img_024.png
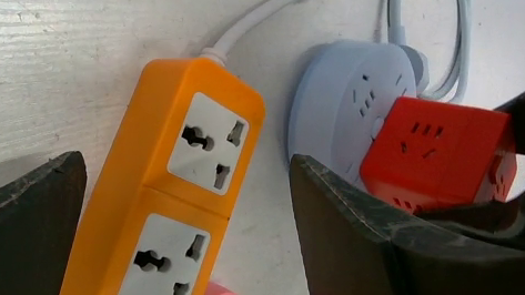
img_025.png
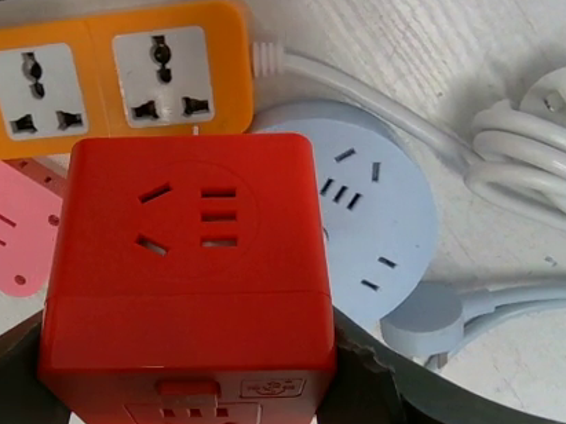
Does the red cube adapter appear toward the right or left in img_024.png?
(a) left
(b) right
(b)
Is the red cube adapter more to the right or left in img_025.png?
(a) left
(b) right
(a)
